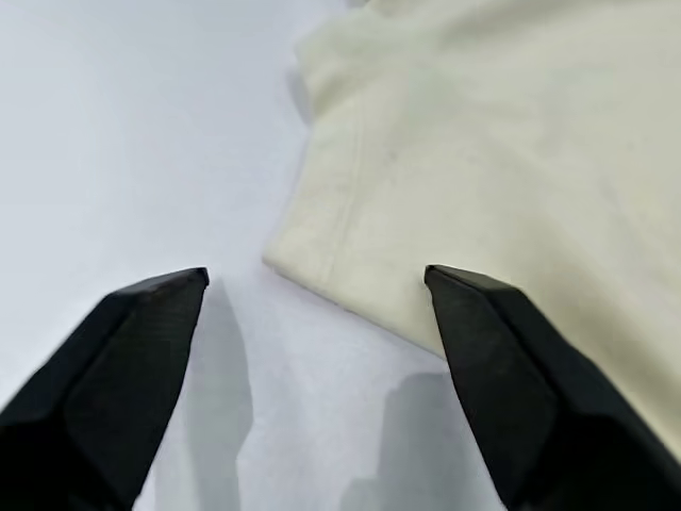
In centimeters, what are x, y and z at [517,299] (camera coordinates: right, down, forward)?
(3.7, 0.6, 6.7)

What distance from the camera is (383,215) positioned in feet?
0.364

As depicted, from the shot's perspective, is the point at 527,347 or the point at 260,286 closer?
the point at 527,347

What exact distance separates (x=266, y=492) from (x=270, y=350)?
0.039 meters

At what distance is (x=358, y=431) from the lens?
9.7 centimetres

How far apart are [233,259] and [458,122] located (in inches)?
3.95

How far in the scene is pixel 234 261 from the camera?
11.7 centimetres

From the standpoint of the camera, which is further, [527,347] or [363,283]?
[363,283]

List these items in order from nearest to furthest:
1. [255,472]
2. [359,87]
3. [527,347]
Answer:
1. [527,347]
2. [255,472]
3. [359,87]

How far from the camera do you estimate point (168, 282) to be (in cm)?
8.1

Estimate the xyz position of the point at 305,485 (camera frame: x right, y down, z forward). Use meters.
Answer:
(-0.010, 0.061, 0.091)

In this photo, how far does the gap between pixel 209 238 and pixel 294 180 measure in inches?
1.63

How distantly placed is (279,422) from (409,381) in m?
0.042

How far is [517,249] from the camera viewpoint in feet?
0.344

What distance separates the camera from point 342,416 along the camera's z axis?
0.323 feet

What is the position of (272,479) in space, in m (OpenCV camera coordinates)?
(-0.019, 0.059, 0.091)

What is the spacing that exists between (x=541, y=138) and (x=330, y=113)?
85mm

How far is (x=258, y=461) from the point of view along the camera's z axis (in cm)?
9.3

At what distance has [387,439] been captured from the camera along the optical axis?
0.096m

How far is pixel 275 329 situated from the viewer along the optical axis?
10.8 centimetres

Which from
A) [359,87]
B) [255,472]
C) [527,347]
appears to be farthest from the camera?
[359,87]

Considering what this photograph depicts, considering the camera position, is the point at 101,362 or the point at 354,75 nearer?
the point at 101,362

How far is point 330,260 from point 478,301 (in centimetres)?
4.8
